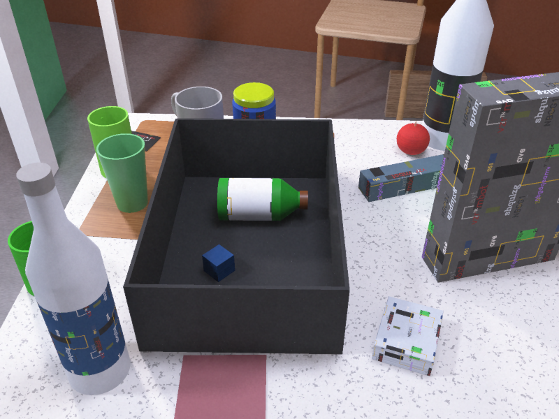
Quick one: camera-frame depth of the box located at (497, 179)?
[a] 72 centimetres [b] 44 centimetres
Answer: a
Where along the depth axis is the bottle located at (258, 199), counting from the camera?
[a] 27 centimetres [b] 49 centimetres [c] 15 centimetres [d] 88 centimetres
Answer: d
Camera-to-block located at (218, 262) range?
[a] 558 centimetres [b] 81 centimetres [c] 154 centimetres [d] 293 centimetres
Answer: b
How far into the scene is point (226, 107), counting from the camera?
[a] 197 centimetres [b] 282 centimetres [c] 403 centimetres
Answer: b
